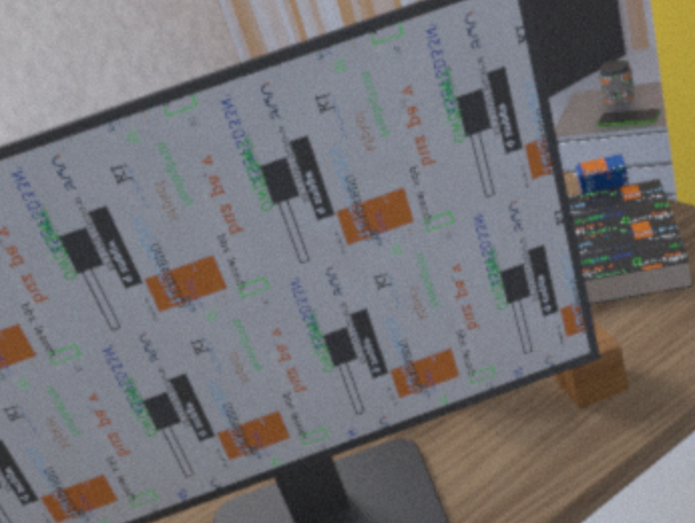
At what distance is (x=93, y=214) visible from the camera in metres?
0.708

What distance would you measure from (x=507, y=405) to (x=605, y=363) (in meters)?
0.115

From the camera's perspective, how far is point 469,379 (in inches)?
32.82

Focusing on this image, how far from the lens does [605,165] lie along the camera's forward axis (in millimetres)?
1235

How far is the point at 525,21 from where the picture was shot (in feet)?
2.307

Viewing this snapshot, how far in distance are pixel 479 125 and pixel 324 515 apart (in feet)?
1.314

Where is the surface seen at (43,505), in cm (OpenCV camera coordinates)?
(-26.3, 21.2, 81.1)

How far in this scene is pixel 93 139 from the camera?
2.245 feet

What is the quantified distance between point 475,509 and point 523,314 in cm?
18.9

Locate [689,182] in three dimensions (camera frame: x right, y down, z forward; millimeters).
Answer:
(606, -140, 1633)

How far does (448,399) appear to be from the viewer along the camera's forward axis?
839 mm

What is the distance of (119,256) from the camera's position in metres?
0.726

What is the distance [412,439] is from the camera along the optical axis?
0.962 metres
